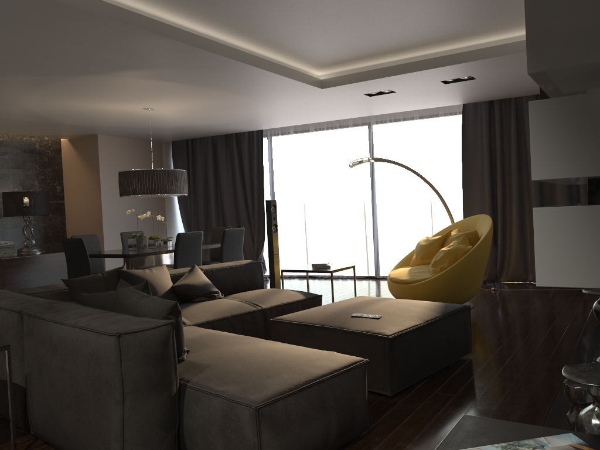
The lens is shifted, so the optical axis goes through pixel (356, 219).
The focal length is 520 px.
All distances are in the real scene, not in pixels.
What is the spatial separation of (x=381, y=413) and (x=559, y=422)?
0.94m

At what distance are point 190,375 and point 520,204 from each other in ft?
18.2

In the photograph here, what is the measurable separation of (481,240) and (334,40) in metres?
2.38

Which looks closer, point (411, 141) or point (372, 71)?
point (372, 71)

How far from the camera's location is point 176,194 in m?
6.27

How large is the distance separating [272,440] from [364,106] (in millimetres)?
5434

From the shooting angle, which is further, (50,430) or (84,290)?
(84,290)

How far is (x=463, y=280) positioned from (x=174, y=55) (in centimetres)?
333

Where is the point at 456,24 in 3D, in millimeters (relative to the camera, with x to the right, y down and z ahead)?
(863, -1694, 4464)

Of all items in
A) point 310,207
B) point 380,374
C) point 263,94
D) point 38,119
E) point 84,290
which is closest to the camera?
point 380,374

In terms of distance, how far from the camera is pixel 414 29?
4548 mm

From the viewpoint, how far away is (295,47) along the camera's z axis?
192 inches

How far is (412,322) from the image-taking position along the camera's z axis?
3288 mm

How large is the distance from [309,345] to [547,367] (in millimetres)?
1616

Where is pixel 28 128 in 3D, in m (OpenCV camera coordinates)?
(-4.66, -1.30, 7.32)

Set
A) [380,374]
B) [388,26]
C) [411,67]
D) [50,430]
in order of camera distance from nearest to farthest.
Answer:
[50,430], [380,374], [388,26], [411,67]

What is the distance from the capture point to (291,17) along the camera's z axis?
13.6ft

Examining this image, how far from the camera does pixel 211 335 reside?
308cm

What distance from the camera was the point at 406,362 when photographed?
3104 mm

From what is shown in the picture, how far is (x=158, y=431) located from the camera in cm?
218

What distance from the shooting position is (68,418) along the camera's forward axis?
7.50 ft

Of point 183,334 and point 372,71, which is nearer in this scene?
point 183,334

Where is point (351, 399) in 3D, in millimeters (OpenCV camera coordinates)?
(-24, 842, 2412)
